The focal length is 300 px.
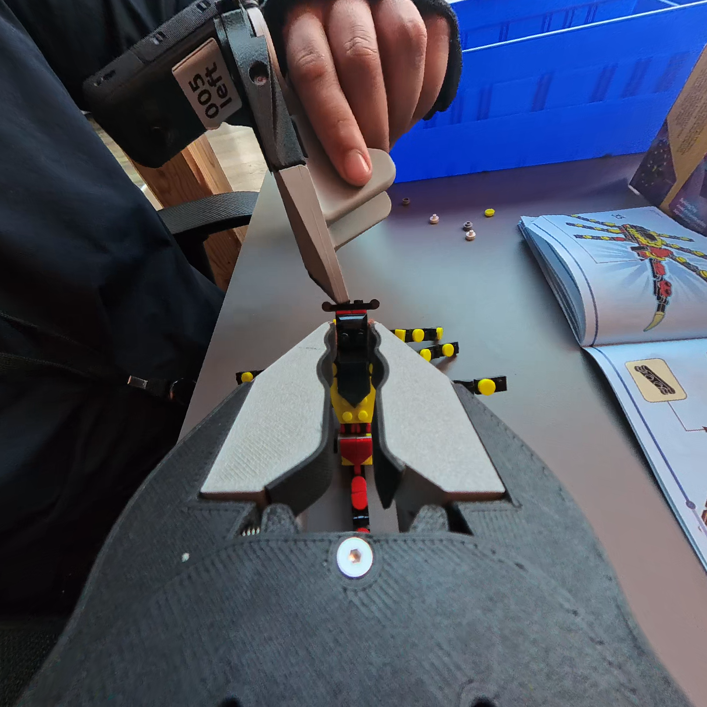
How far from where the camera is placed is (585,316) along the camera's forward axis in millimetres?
180

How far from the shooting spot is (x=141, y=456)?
256 millimetres

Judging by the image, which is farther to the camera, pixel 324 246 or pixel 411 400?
pixel 324 246

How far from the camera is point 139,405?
25.2 cm

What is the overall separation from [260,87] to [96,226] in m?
0.194

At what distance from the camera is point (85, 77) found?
260mm

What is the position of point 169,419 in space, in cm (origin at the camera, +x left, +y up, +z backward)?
(17.1, -6.1, -27.5)

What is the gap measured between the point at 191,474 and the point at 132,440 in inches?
9.40

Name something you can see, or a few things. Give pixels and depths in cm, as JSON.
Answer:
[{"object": "lego model", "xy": [354, 386], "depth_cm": 14.8}, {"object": "blue bin", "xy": [574, 95], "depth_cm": 25.7}, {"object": "open instruction booklet", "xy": [612, 275], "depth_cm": 18.4}, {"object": "grey table", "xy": [497, 306], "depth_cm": 21.7}, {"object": "cardboard box", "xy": [681, 153], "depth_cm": 21.9}]

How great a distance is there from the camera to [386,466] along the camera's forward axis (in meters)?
0.072

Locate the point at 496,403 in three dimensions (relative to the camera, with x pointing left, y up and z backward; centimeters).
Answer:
(-8.5, -2.9, -17.6)

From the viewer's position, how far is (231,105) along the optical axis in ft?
0.628

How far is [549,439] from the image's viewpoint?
160 millimetres

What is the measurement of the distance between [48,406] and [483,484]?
27.1 cm

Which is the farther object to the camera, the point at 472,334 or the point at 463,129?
the point at 463,129

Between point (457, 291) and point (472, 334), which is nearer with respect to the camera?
point (472, 334)

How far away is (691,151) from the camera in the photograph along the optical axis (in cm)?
21.2

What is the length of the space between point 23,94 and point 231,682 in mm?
346
